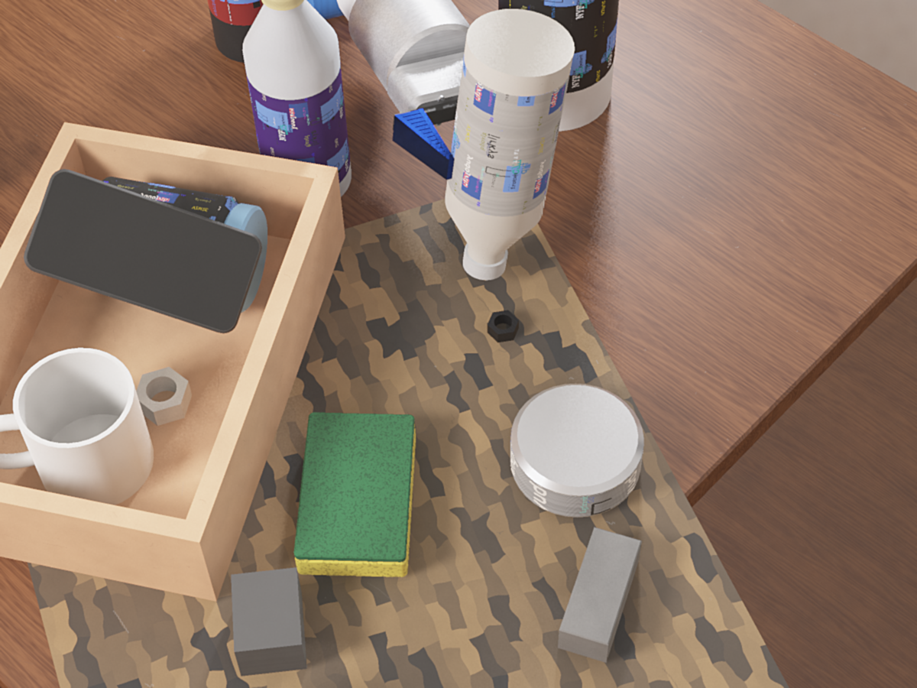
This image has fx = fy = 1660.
Depth to the block at (268, 621), please. (Unit: cm)
Roughly 98.7 cm.
I want to know how far the spot at (334, 433) is from the camera. (Unit: cm)
Roughly 107.4 cm.
Which object, the spot at (374, 683) or the nut at (505, 319), has more distance to the camera?
The nut at (505, 319).
